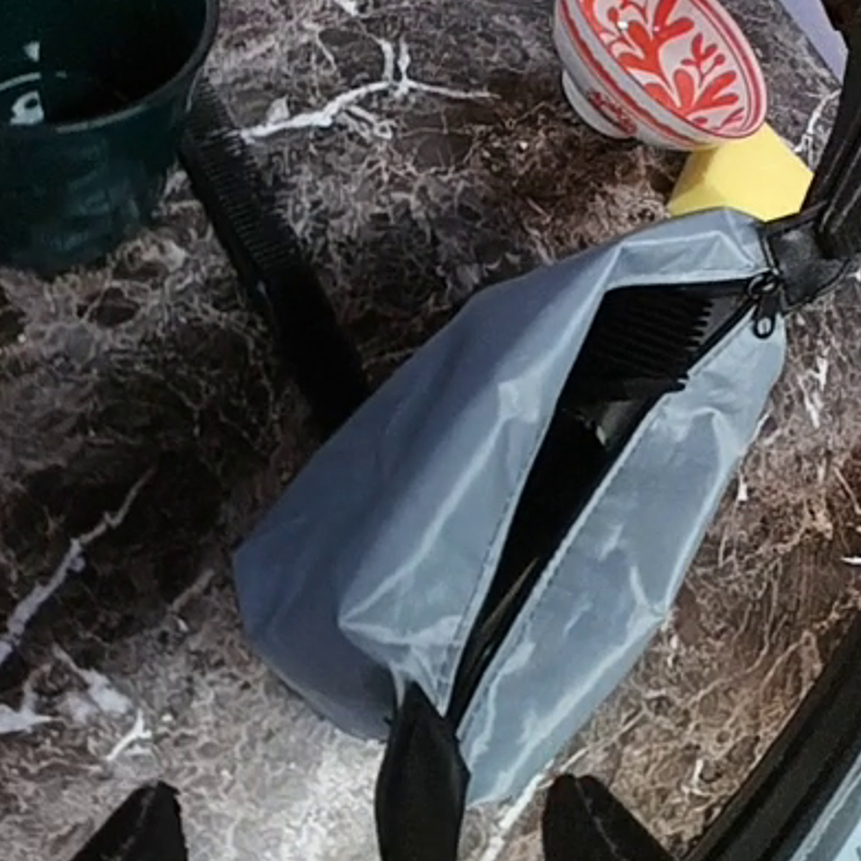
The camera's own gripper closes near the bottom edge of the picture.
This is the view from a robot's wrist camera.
**distance left right from fingers to the zip slider at (767, 286)? Use inches. Say it as you would aloud.**
right: five inches

**Looking at the wrist camera feed, what's the up/down separation between the dark green cup at (49, 23) and the gripper's pointing line? Use inches. Say it as you would aloud.**
up: five inches

**Which side of the fingers is the dark green cup at (49, 23) on, and how far over? Use inches. Say it as you would aloud.**
left: four inches

**What is the projected distance from the fingertips to the long black comb at (253, 231) along the approach direction? Use inches. Say it as you would aloud.**
eight inches

**Should you shift left or right to be lined up with the long black comb at (253, 231)?**
left

